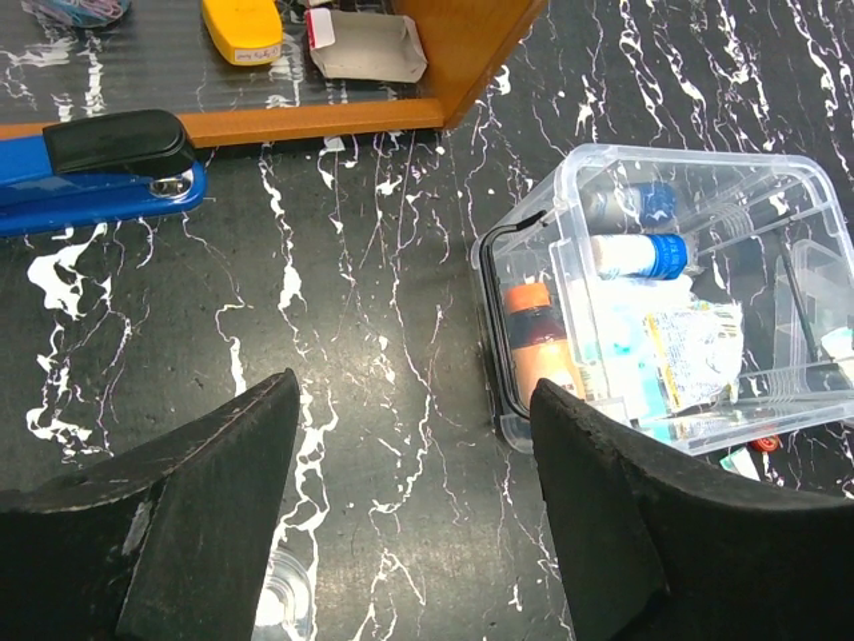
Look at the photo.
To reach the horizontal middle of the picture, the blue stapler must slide right.
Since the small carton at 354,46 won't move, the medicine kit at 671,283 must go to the left in the image to meet it.
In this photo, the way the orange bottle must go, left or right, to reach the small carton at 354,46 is left.
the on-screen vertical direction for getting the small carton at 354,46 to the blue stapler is down
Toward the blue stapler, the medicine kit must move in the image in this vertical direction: up.
